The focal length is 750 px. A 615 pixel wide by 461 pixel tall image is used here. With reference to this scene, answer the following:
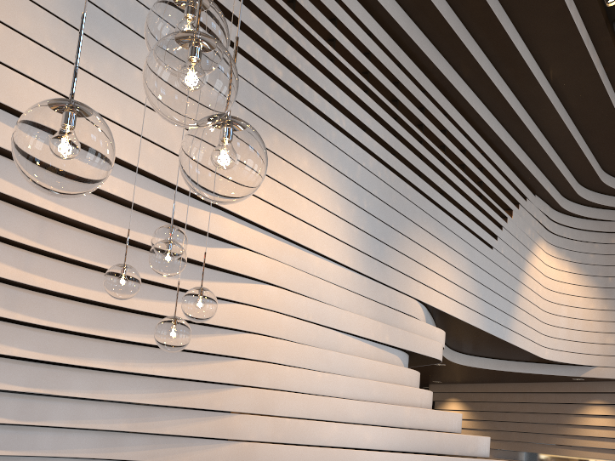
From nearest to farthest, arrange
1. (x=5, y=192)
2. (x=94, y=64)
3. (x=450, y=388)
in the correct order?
1. (x=5, y=192)
2. (x=94, y=64)
3. (x=450, y=388)

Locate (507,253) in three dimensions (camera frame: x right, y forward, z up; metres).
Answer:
(2.61, 9.73, -0.30)

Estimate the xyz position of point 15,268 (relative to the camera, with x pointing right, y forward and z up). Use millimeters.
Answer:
(-1464, 3830, -194)

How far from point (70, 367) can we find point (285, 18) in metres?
2.98

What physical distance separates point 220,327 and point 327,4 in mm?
2824

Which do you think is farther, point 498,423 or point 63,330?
point 498,423

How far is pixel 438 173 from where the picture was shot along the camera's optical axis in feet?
26.2

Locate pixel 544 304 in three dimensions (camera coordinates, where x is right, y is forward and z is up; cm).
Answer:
(360, 1119, -111)

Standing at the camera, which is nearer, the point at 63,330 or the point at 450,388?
the point at 63,330

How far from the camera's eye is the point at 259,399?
4.97 m

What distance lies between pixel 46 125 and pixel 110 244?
10.2 feet

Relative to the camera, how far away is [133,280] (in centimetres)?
345

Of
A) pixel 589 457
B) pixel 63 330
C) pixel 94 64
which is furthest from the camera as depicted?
pixel 589 457

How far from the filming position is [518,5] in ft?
24.6

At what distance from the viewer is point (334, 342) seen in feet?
19.1

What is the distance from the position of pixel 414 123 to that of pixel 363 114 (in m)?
1.39

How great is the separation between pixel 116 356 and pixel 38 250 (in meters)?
0.88

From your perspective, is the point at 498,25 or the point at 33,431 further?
the point at 498,25

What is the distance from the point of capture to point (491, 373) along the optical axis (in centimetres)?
1230

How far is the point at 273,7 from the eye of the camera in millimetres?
5599

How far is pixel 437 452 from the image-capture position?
5.72 m

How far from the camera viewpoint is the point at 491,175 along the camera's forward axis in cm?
946

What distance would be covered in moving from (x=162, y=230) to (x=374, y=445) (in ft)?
8.96
